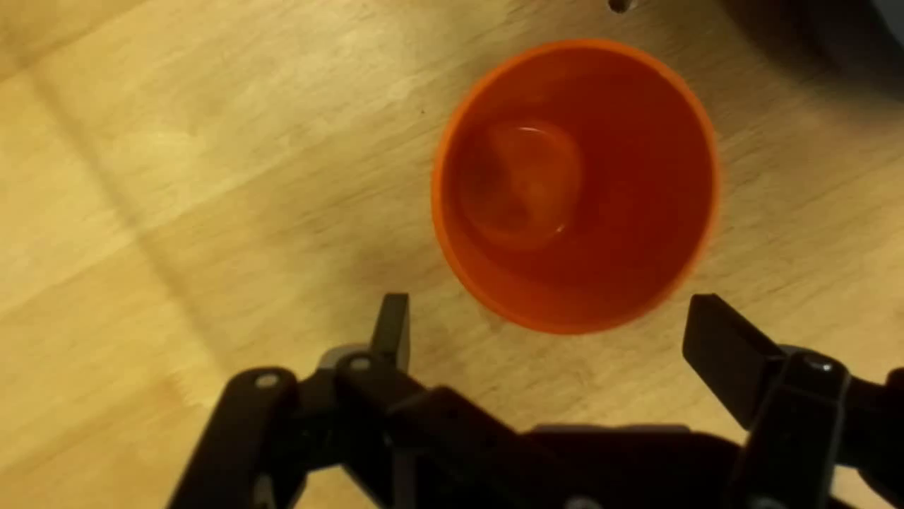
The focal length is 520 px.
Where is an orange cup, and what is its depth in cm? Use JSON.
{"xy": [575, 170], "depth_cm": 21.6}
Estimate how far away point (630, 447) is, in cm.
9.2
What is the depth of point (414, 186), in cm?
21.8
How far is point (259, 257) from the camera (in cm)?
21.9
